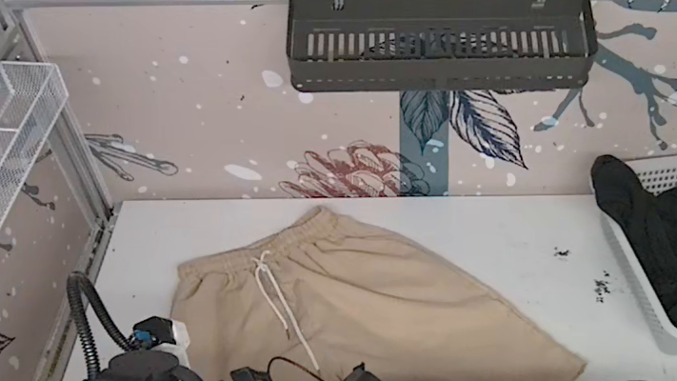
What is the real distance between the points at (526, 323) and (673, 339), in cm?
21.7
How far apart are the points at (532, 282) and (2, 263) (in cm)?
79.5
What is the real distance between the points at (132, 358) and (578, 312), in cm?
69.8
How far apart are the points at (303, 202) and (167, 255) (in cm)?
25.0
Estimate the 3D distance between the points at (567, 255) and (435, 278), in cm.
22.7
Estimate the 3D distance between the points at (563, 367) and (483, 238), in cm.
29.2
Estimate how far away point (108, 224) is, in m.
1.252
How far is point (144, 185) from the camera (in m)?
1.233
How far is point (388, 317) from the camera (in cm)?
106.4
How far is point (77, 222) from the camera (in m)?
1.227
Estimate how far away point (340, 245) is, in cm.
115.2
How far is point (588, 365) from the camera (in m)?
1.012
